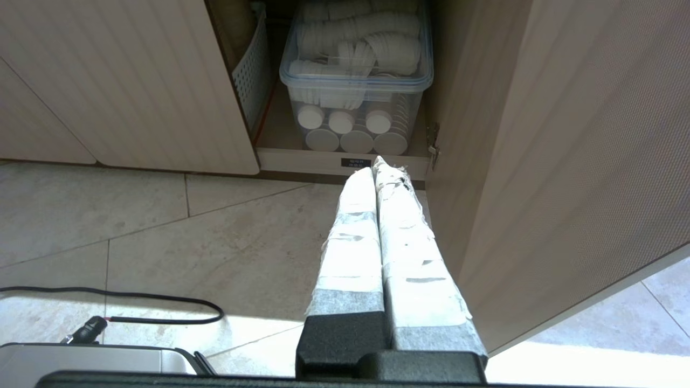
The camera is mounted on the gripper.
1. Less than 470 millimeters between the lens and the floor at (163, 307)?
no
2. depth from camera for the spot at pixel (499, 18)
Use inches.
about 16.8 inches
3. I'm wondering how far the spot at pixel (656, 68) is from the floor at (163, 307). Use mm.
about 836 millimeters
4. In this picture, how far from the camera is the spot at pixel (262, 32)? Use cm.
about 86.6 centimeters
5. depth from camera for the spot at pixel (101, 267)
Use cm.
about 77.3 centimeters
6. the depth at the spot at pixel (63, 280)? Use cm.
about 75.4 centimeters
